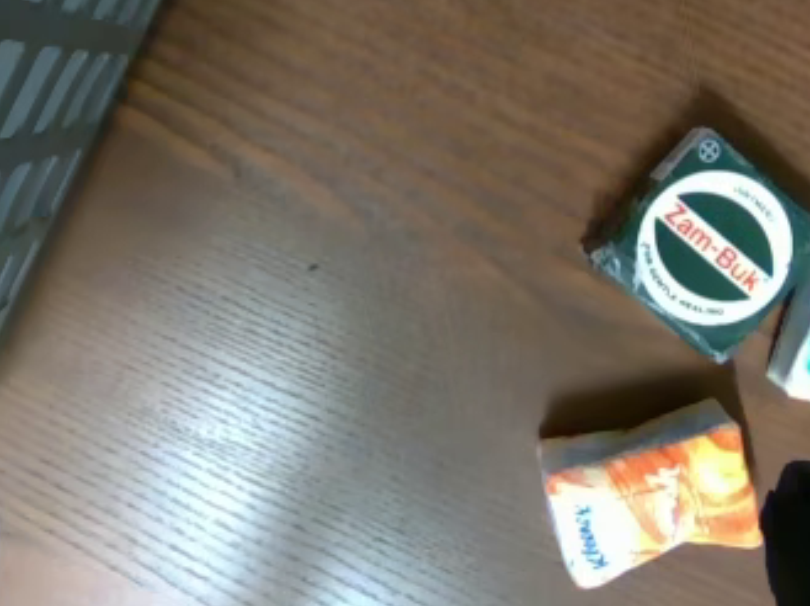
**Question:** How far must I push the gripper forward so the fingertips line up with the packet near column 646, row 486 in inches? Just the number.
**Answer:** 5.8

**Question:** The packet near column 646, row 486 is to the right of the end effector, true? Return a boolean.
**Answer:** True

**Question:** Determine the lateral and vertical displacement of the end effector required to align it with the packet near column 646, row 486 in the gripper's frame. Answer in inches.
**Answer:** 4.0 right, then 5.5 down

